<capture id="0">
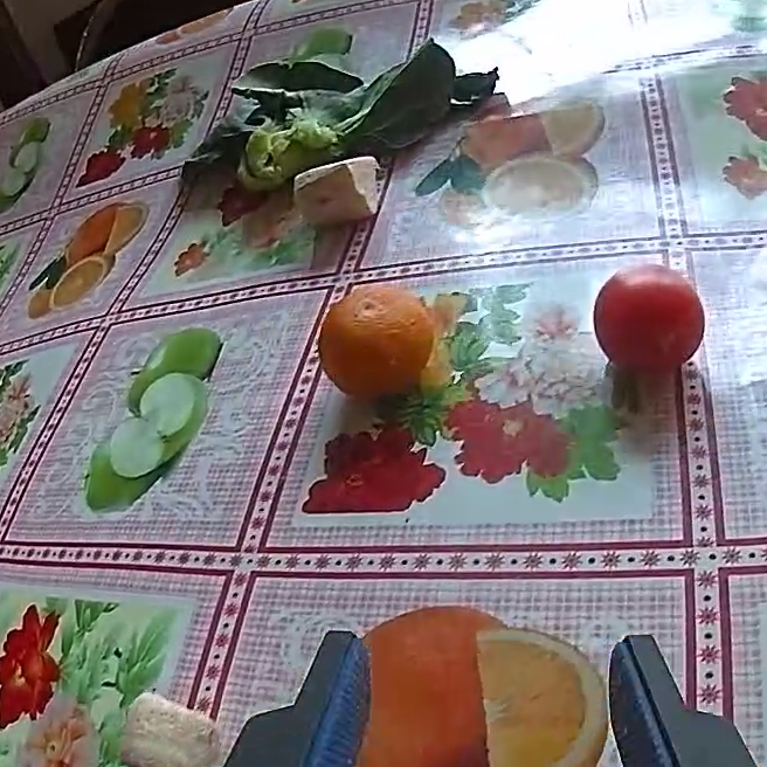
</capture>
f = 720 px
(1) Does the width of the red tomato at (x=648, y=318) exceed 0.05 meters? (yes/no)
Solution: no
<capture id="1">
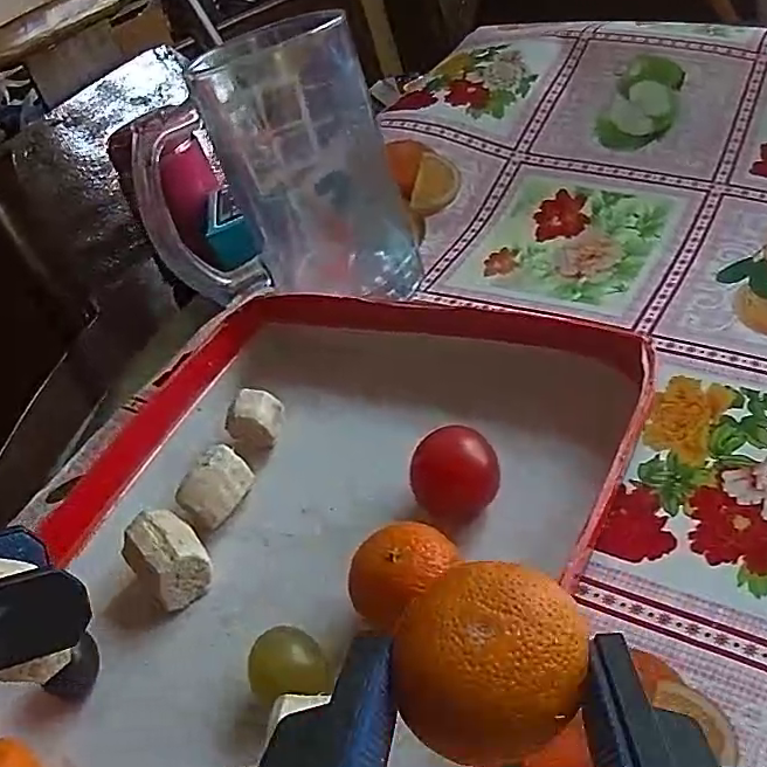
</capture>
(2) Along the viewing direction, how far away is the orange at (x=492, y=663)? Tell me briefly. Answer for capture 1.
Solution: 0.108 meters from the camera.
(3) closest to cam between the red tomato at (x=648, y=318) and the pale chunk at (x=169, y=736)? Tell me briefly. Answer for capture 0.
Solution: Looks like the pale chunk.
